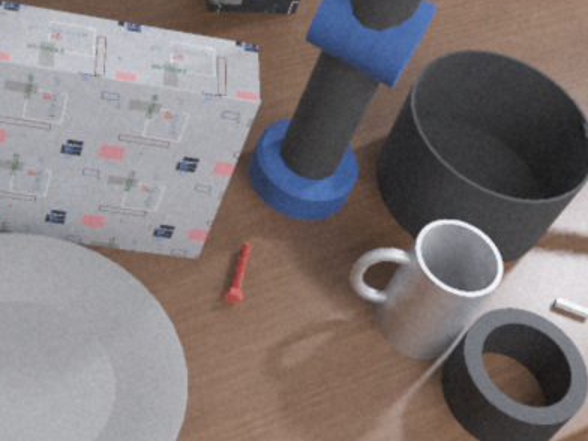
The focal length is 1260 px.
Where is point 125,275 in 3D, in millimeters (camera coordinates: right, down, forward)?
(-130, 42, 963)

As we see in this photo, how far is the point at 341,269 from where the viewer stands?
105.5 centimetres

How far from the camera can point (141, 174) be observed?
3.045 ft

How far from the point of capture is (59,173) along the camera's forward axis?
0.922 meters

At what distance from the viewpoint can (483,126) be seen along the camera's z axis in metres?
1.195

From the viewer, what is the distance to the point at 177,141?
900mm

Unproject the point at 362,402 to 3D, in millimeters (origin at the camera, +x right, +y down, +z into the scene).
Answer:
(53, 143, 982)

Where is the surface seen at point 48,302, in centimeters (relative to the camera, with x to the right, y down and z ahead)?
(-18.6, 6.2, 94.8)

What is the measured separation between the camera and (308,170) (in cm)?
104.8

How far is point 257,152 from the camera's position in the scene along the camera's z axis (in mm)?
1064

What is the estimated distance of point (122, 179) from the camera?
36.66 inches

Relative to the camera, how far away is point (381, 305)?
102.3cm
